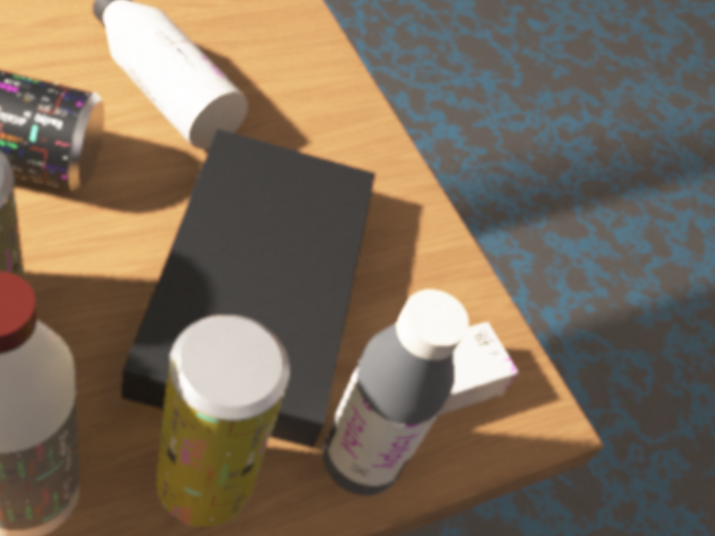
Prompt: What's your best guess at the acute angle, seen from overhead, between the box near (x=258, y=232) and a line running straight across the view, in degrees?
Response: approximately 81 deg

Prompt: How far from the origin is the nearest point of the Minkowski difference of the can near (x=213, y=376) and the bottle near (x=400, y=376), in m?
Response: approximately 0.044 m

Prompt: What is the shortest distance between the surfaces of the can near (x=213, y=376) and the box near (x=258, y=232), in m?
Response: approximately 0.011 m

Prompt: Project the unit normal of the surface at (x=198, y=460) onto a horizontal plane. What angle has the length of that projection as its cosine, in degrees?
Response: approximately 0 deg

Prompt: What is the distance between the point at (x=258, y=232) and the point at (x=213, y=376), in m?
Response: approximately 0.196 m

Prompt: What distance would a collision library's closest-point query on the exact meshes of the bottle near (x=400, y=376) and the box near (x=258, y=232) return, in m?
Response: approximately 0.005 m

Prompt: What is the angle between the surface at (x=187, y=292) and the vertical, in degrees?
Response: approximately 90 deg

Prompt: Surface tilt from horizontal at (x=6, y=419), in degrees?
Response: approximately 67 deg

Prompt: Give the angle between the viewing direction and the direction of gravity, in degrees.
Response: approximately 39 deg

